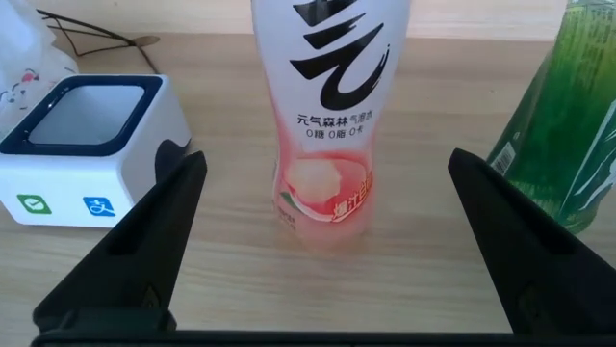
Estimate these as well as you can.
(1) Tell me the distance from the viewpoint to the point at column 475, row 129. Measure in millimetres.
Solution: The camera is separated from the point at column 475, row 129 by 313 mm.
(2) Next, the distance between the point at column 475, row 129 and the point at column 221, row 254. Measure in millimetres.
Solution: The real-world distance between the point at column 475, row 129 and the point at column 221, row 254 is approximately 268 mm.
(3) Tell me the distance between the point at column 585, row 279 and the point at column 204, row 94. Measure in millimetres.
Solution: The 3D distance between the point at column 585, row 279 and the point at column 204, row 94 comes to 374 mm.
